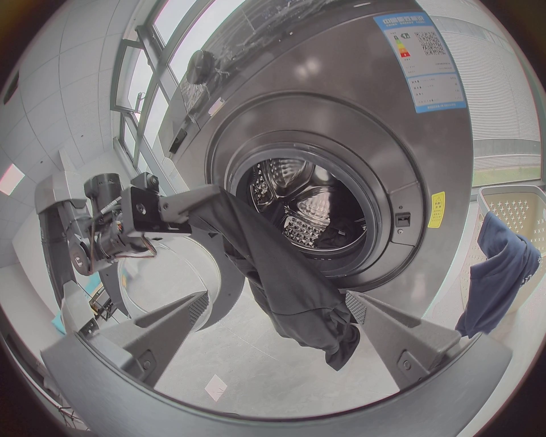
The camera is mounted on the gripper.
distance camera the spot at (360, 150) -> 15.1cm
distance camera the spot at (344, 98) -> 11.9cm
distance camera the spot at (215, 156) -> 27.3cm
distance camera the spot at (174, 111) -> 23.7cm
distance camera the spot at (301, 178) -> 53.7cm
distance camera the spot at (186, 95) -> 19.8cm
